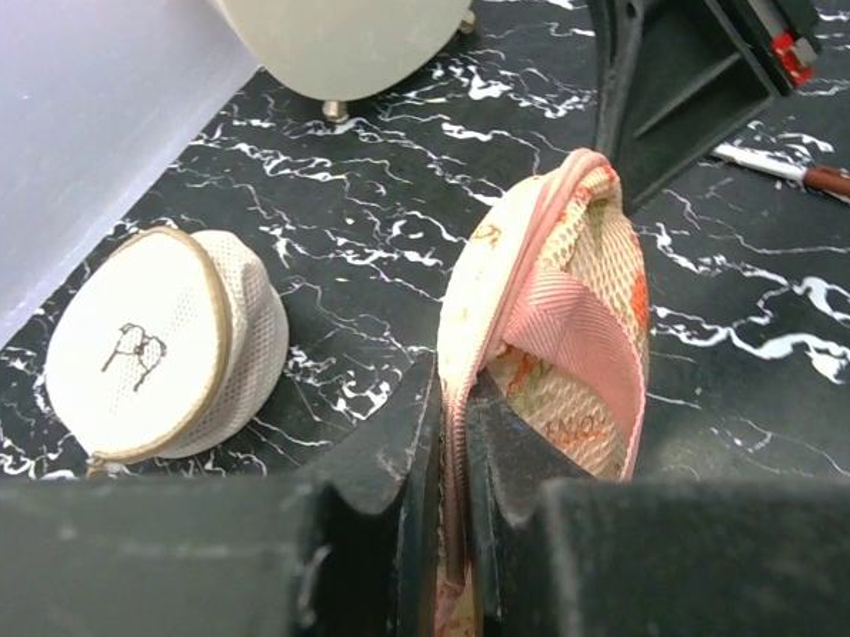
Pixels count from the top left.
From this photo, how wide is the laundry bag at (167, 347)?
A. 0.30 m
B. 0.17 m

B

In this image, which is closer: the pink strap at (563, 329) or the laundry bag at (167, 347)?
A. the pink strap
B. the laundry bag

A

